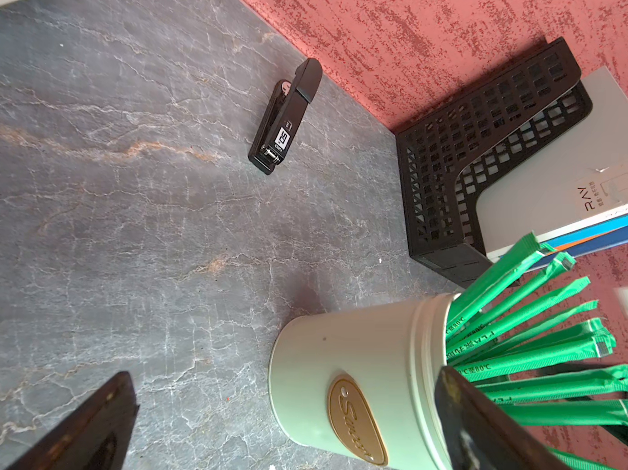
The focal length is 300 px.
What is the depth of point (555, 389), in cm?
19.3
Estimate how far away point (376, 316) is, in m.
0.225
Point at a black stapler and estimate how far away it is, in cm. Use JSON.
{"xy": [292, 96], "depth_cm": 34.4}
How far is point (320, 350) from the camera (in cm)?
23.8
